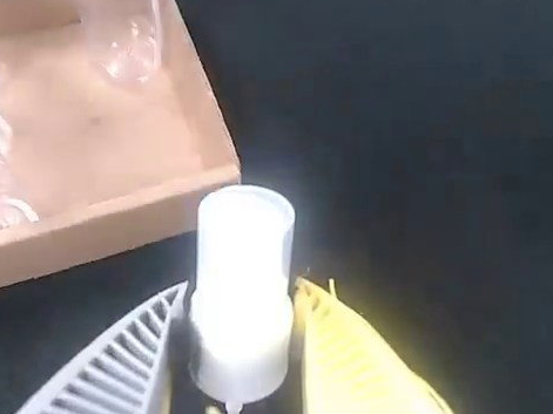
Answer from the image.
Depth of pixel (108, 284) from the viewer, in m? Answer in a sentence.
Pixel (108, 284) sits about 0.28 meters away.

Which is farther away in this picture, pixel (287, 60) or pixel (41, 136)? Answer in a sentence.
Pixel (287, 60) is further away.

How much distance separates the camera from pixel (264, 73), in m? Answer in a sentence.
It's about 0.36 meters away.

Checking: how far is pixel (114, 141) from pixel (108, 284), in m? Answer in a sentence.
I get 0.09 meters.

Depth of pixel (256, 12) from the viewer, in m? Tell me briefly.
Roughly 0.39 meters from the viewpoint.

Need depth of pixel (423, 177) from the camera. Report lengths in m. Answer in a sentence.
It's 0.33 meters away.

